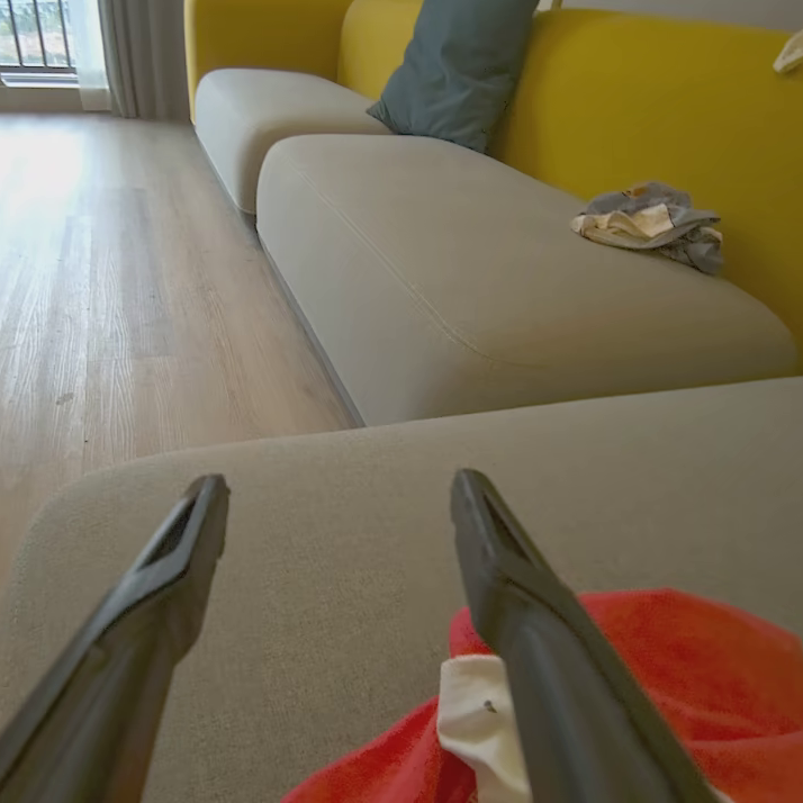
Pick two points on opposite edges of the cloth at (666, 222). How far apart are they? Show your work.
True size ≈ 18.2 cm
Edge pixels: (590, 201), (721, 238)
Size in the image = √((721 − 590)² + (238 − 201)²) = 136 px
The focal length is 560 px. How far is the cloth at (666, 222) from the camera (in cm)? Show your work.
Distance from the camera = focal length × true size ÷ size in the image = 560 × 18.2 ÷ 136 = 74.9 cm
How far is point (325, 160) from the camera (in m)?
1.14
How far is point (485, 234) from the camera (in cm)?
82.1
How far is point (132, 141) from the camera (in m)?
2.50
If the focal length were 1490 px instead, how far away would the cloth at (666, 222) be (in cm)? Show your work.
Distance from the camera = focal length × true size ÷ size in the image = 1490 × 18.2 ÷ 136 = 199.4 cm
